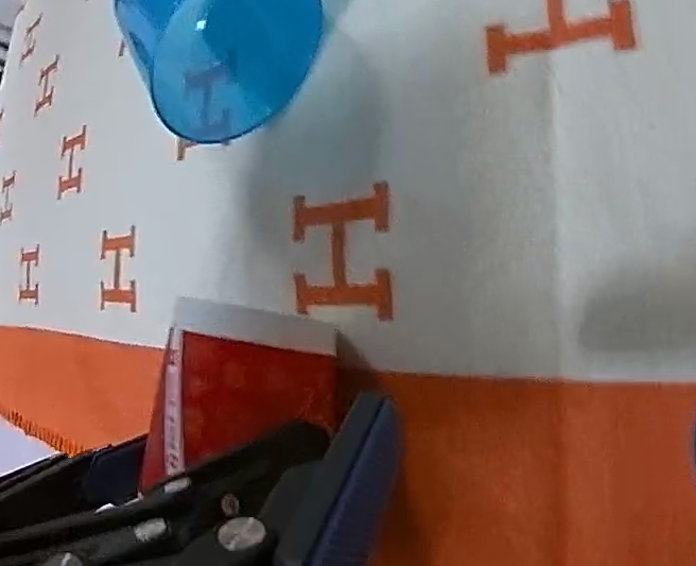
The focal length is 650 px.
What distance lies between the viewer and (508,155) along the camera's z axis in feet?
0.555

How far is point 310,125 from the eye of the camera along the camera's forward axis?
22.7 cm

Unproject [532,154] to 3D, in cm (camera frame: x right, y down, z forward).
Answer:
(4.8, -3.4, 16.4)

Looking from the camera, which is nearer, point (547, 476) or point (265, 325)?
point (547, 476)

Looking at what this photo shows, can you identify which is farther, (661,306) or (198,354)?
(198,354)

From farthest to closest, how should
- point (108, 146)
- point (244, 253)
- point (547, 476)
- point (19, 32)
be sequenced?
point (19, 32) → point (108, 146) → point (244, 253) → point (547, 476)

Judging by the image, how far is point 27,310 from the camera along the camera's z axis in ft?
1.479

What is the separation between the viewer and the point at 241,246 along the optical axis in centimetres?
25.1

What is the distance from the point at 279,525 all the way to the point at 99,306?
28.8cm

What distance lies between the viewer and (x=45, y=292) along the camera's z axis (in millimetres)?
419

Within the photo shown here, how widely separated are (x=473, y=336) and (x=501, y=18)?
0.300 ft

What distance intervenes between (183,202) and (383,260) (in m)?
0.126

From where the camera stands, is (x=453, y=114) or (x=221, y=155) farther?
(x=221, y=155)

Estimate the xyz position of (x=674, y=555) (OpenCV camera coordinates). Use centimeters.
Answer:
(7.4, 6.8, 13.2)

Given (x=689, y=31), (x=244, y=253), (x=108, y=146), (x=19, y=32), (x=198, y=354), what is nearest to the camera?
(x=689, y=31)

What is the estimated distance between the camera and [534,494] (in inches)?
6.30

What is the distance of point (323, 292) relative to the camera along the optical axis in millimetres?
217

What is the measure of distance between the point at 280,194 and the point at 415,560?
0.133m

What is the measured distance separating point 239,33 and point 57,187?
0.261 metres

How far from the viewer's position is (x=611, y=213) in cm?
14.7

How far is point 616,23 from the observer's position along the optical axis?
0.483 ft

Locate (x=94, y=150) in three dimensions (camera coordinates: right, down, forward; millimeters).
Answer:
(-158, -75, 369)
